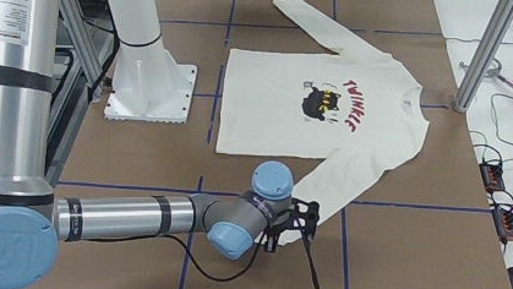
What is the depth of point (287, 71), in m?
1.56
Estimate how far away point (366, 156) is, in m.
1.32
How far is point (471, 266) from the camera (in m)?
1.13
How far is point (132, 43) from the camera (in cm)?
126.3
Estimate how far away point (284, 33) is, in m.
1.70
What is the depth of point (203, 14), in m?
1.77
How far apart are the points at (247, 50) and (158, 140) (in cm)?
52.1
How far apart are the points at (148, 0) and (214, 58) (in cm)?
42.2
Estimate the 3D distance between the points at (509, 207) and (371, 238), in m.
0.46
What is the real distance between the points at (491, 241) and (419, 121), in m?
0.44
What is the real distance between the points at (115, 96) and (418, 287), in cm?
107.7
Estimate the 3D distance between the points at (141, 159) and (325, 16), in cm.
96.0
